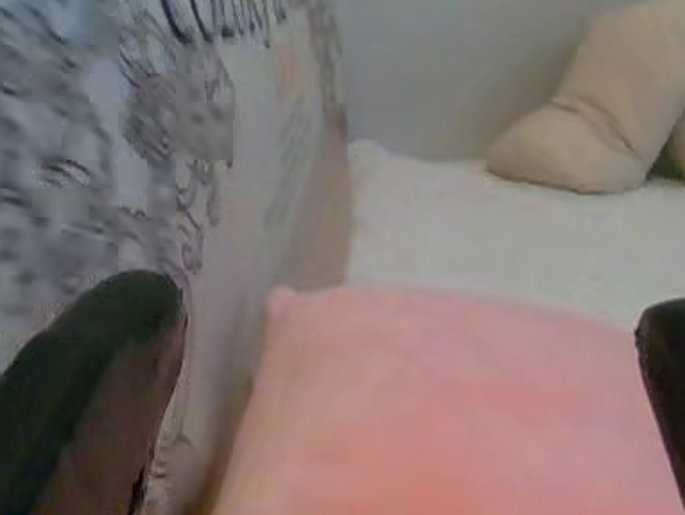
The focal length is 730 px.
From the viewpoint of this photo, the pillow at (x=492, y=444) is 10 in away.
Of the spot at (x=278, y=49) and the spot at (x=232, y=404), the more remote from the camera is the spot at (x=278, y=49).
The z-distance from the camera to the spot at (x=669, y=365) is 4 in.
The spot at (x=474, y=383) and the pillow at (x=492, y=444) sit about 2 in from each other.
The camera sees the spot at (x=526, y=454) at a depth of 10 in.
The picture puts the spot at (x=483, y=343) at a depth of 13 in.
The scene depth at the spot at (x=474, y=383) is 12 in.
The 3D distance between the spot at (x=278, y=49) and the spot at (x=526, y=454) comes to 16 in.
